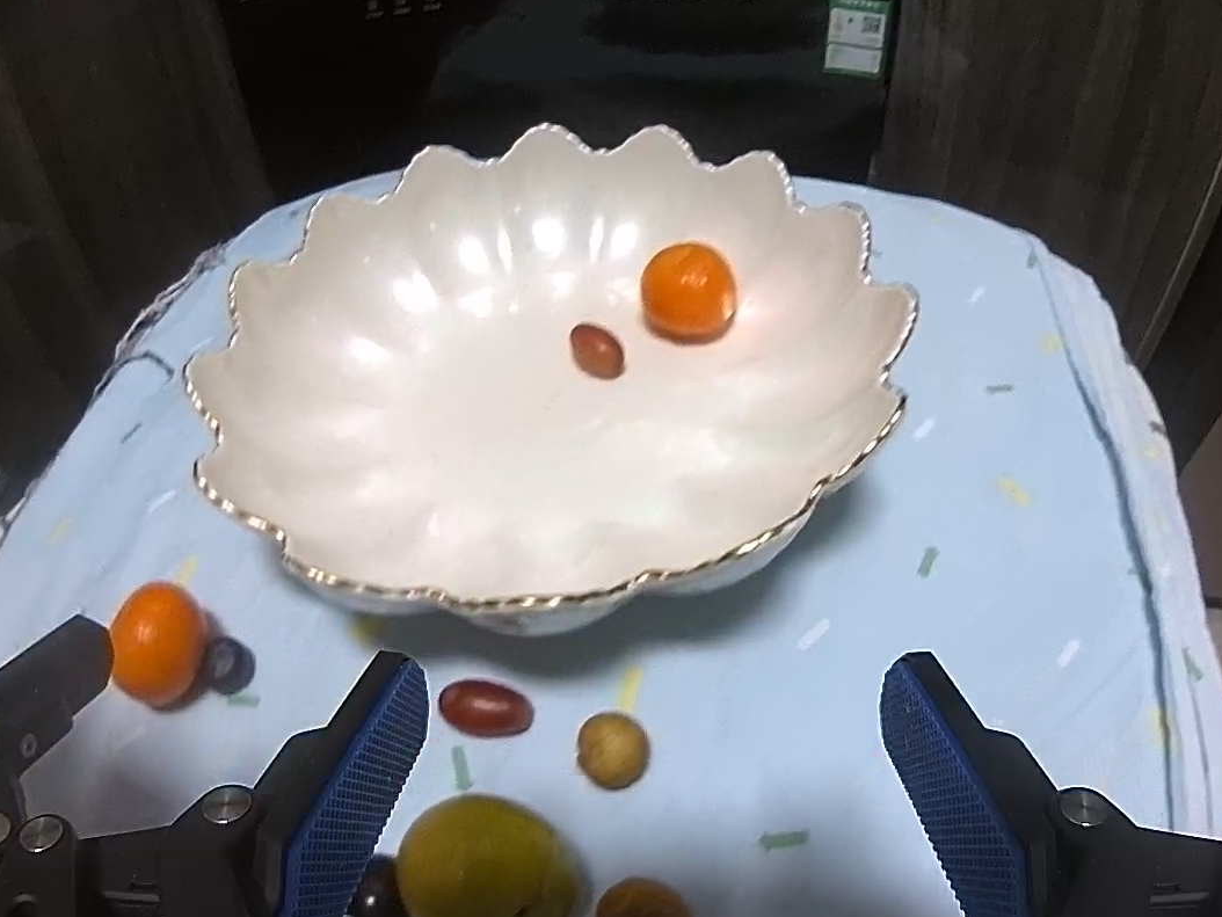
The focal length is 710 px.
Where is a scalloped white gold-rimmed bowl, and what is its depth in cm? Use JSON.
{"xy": [401, 408], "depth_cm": 30.3}
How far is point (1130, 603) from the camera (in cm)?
22.7
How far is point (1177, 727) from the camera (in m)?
0.190
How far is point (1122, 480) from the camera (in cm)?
26.7
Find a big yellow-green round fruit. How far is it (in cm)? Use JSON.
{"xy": [485, 873], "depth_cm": 14.8}
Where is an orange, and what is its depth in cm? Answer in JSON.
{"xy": [685, 288], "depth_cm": 30.7}
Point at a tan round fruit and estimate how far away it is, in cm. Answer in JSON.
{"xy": [615, 748], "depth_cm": 19.5}
